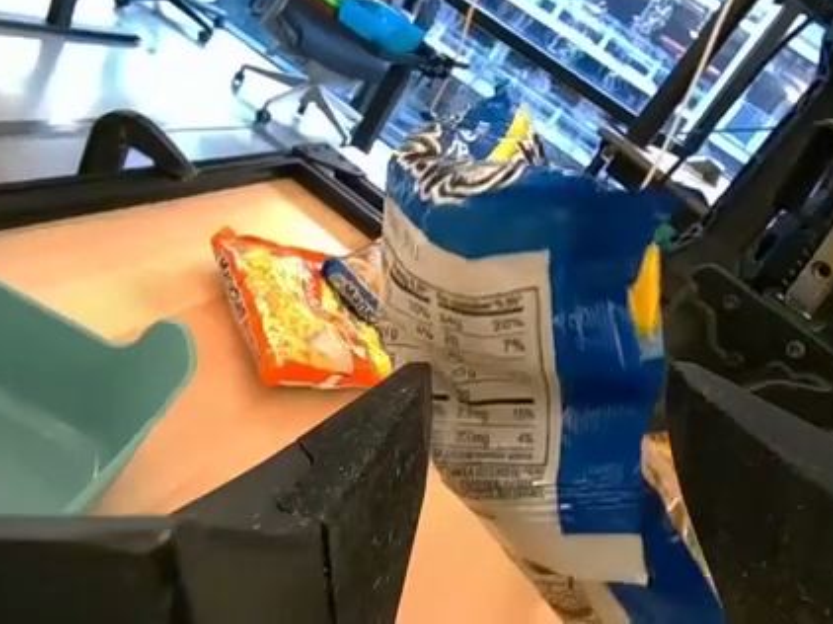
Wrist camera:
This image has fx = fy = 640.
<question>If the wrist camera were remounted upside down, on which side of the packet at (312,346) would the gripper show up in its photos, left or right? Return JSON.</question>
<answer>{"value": "left"}</answer>
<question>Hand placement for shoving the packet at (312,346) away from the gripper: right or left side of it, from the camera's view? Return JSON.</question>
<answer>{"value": "right"}</answer>
